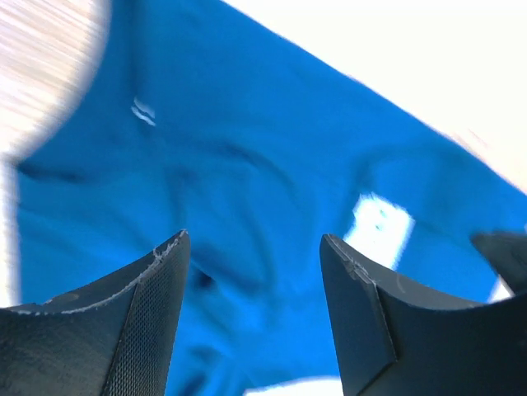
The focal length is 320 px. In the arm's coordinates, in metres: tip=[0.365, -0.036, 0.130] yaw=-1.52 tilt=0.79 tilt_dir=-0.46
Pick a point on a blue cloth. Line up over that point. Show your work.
Blue cloth: at (266, 144)
Where the gripper would land: (191, 195)
Error right in the image ≈ 0.064 m
Error up in the image ≈ 0.038 m
Image right, in the arm's axes = (cos(yaw), sin(yaw)) = (cos(-1.52), sin(-1.52)) = (0.051, -0.999)
Image up, in the arm's axes = (-sin(yaw), cos(yaw)) = (0.999, 0.051)
Move = error right × image right + error up × image up = 0.064 × (0.051, -0.999) + 0.038 × (0.999, 0.051) = (0.041, -0.062) m
Target = tip + move = (0.365, -0.036) + (0.041, -0.062) = (0.406, -0.098) m
Distance to move = √(0.041² + (-0.062)²) = 0.074 m
Lined up already (within 0.02 m)? 0.074 ≥ 0.02, so no
